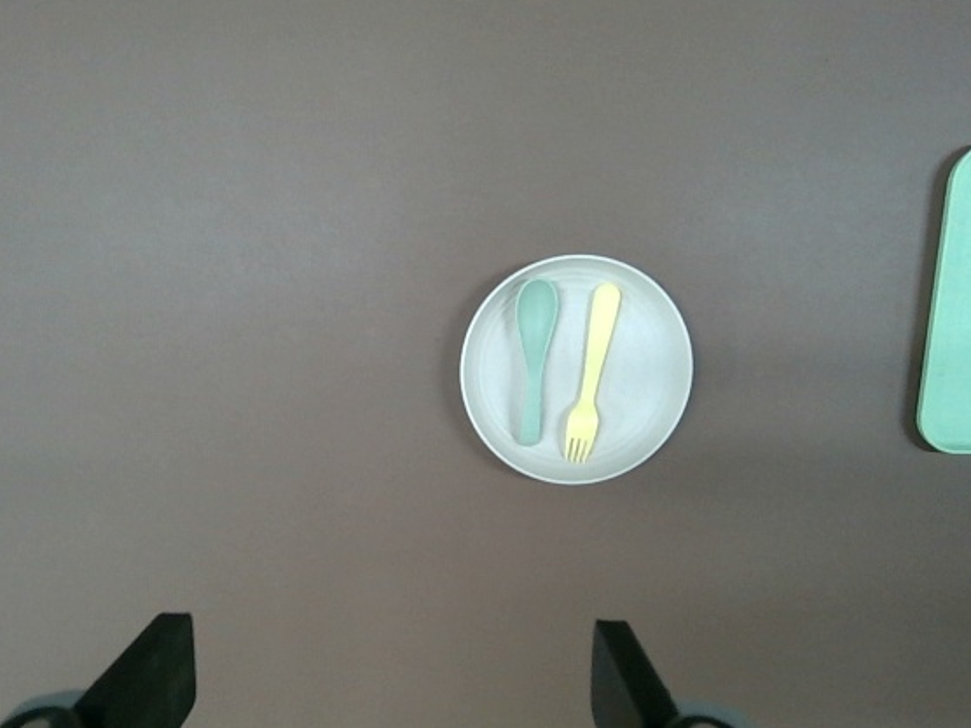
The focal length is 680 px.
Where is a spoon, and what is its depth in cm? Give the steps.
Location: (538, 302)
Edge pixels: (537, 280), (537, 442)
Apparent size = 442 - 280 = 162 px
True size: about 14.4 cm
Depth = focal length * true size / apparent size = 680 * 14.4 / 162 = 60.4 cm
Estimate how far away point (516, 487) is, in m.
0.622
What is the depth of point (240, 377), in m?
0.613
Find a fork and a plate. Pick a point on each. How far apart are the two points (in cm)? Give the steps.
Fork: pixel (580, 433), depth: about 60.5 cm
Plate: pixel (647, 376), depth: about 60.0 cm
Difference in the image plane: about 7.7 cm
Depth difference = 60.5 - 60.0 = 0.5 cm
Straight-line distance = sqrt(difference in the image plane^2 + depth difference^2) = sqrt(7.7^2 + 0.5^2) = 7.7 cm
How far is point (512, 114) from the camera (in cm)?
56.9
